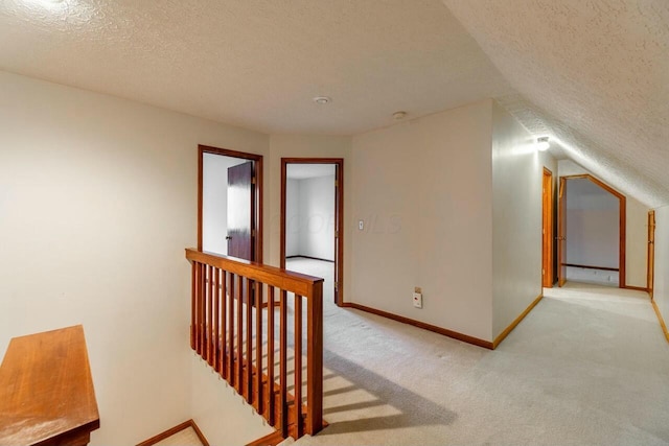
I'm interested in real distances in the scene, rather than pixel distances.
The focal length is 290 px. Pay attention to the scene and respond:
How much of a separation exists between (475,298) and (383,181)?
5.27 feet

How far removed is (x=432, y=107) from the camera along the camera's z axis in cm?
277

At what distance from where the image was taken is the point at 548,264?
4883 mm

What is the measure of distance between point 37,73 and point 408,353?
3.59 metres

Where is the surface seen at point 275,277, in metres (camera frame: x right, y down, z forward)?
(-0.35, 0.33, 1.75)

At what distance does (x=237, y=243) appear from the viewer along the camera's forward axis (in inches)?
156

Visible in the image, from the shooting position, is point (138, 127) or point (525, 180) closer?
point (138, 127)

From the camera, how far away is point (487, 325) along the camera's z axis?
102 inches

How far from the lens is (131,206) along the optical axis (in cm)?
264

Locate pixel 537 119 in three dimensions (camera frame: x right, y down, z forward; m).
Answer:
(2.12, -1.08, 3.04)

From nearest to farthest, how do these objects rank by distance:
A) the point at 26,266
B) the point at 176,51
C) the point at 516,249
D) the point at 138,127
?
1. the point at 176,51
2. the point at 26,266
3. the point at 138,127
4. the point at 516,249

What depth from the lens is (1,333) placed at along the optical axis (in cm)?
209

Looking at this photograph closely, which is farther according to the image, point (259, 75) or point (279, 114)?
point (279, 114)

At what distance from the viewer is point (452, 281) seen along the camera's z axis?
2836mm

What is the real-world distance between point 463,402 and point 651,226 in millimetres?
4449

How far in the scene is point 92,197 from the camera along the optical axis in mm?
2451

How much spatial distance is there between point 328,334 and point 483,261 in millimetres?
1626

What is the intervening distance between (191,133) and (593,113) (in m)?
3.27

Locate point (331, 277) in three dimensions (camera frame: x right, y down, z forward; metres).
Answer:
(-0.05, 1.11, 5.94)

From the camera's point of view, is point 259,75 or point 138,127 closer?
point 259,75

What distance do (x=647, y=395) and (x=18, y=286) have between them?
4.43 m

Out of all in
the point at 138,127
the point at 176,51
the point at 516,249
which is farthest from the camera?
the point at 516,249

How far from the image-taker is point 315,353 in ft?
5.15
